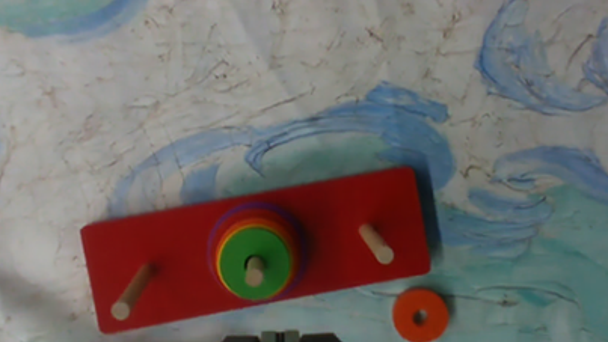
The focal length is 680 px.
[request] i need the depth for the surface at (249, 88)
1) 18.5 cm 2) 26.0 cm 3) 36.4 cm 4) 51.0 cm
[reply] 3
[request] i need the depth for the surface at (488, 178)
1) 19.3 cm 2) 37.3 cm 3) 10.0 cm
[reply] 2
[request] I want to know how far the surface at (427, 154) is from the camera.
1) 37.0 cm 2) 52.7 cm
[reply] 1
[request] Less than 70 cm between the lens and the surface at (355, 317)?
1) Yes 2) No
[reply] 1
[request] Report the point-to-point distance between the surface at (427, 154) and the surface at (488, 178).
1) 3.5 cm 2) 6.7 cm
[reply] 1
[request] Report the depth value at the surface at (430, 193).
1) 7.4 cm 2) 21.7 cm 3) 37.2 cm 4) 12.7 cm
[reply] 3
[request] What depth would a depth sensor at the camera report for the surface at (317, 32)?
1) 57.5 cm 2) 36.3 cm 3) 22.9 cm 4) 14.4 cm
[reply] 2
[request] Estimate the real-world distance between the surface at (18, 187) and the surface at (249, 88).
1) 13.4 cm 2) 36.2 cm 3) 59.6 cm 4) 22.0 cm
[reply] 1
